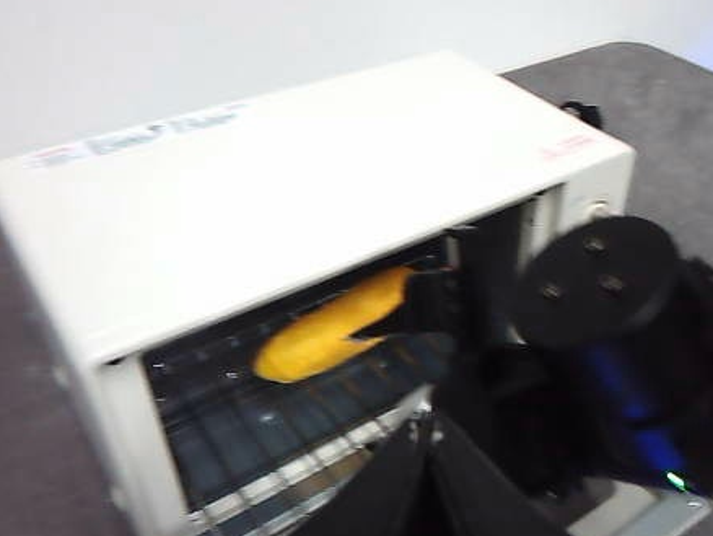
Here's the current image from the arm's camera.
1. quick check: pixel (311, 109) or pixel (494, 365) closer to cam?
Pixel (494, 365) is closer.
2. Which sits further from the lens, pixel (546, 486) or pixel (507, 108)?
Pixel (507, 108) is deeper.
3. Find the real distance, not the image one, between pixel (640, 294) and pixel (546, 486).
About 8.9 cm.
4. How far into the scene is pixel (640, 294), counting from the camera?
The depth is 23.4 cm.
5. Pixel (594, 362) — depth?
It's about 23.9 cm away.
6. Say the depth of pixel (373, 308).
It's about 48.5 cm away.
